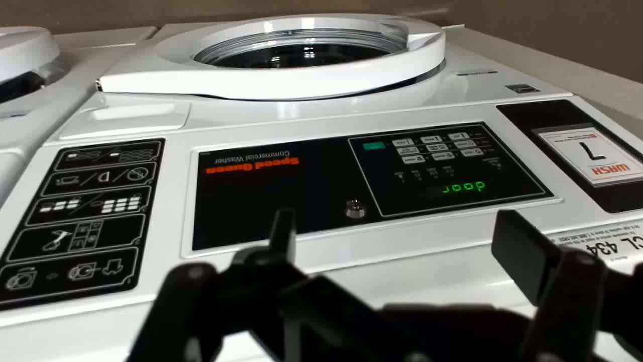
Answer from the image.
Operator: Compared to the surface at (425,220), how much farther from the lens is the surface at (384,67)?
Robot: Approximately 9.2 inches.
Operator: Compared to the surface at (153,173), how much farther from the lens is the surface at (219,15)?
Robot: Approximately 30.1 inches.
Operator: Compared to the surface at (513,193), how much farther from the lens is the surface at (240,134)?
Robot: Approximately 4.1 inches.
